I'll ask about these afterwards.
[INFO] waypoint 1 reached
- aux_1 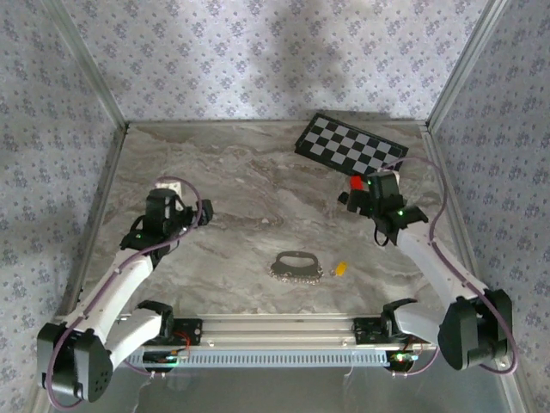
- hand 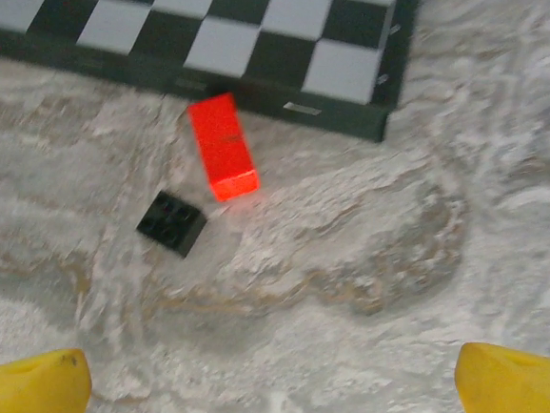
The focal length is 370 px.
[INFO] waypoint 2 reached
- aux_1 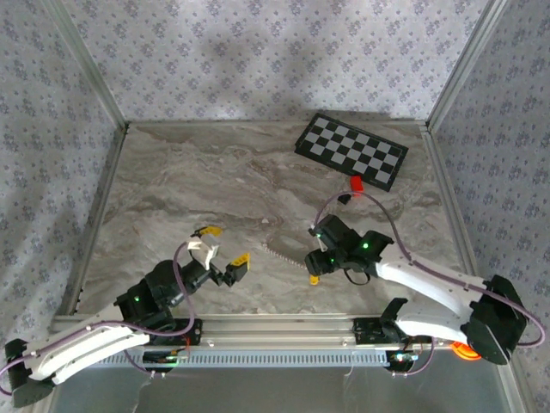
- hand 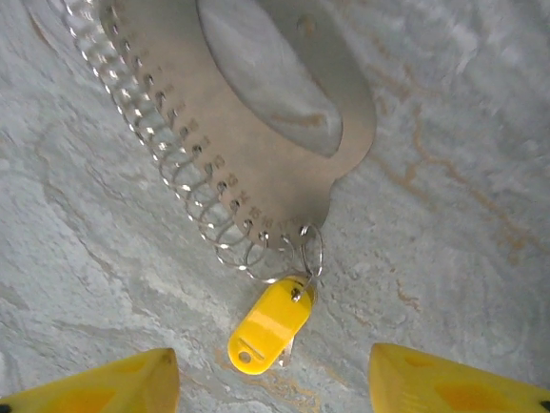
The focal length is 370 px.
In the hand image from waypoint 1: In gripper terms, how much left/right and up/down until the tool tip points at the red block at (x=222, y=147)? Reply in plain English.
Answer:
The planar move that aligns the end effector with the red block at (x=222, y=147) is 30 mm left and 16 mm up.
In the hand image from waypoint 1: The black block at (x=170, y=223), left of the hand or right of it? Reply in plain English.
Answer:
The lateral correction needed for the black block at (x=170, y=223) is to the left.
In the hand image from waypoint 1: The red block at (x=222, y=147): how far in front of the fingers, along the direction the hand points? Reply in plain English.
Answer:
The along-axis distance from the fingertips to the red block at (x=222, y=147) works out to 162 mm.
